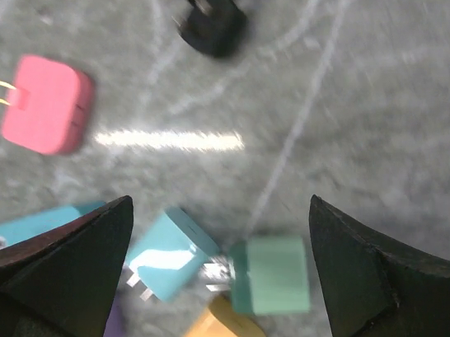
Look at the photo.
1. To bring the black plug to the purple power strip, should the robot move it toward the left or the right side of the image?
left
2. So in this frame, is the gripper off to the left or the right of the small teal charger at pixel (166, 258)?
right
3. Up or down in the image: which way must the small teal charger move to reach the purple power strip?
down
